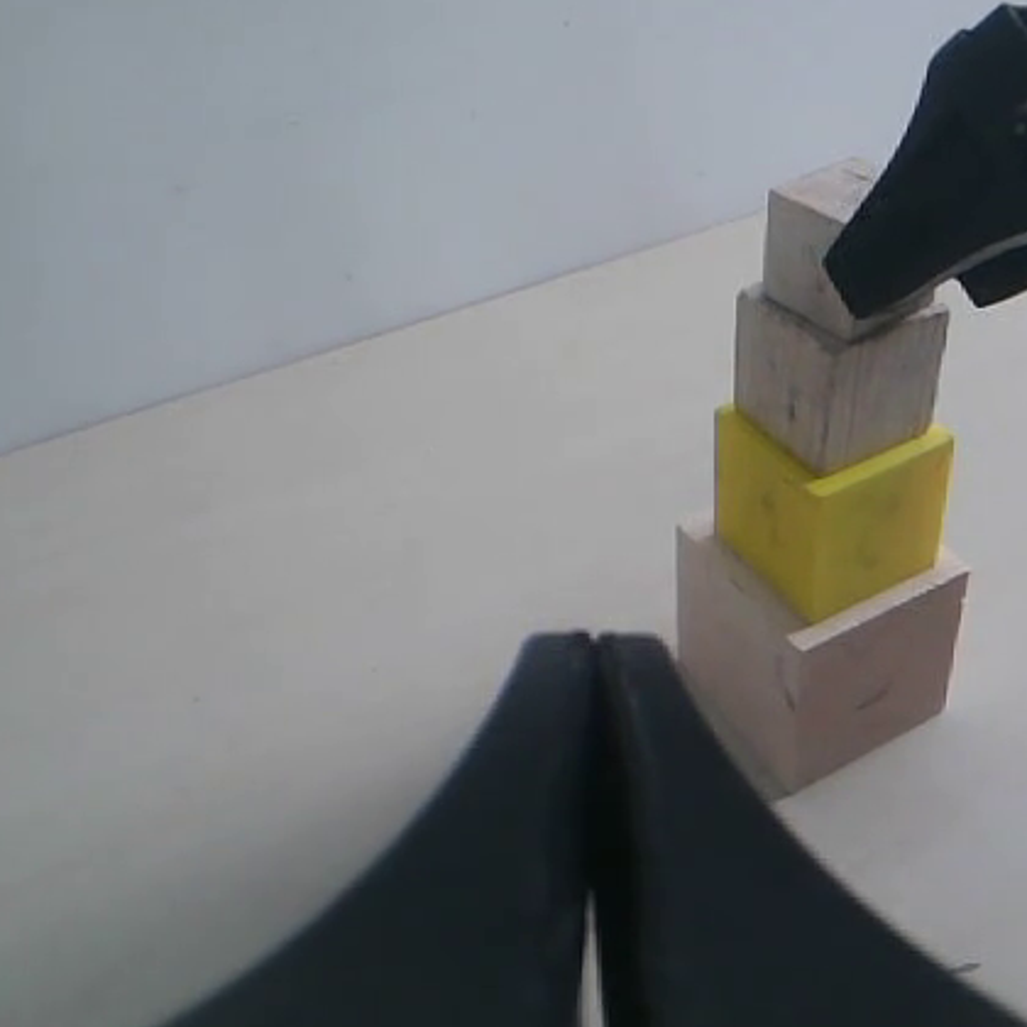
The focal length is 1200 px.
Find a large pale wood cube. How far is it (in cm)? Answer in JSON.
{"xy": [800, 700], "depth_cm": 39.9}
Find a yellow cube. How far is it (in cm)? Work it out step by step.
Location: (832, 541)
Edge pixels: (718, 509), (942, 530)
Span in the image = √((942 − 718)² + (530 − 509)²) = 225 px
True span ≈ 7.4 cm
Distance = focal length × true span ÷ span in the image = 1200 × 7.4 ÷ 225 = 39.5 cm
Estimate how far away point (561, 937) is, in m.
0.069
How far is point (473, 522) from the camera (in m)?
0.551
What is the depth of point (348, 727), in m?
0.460
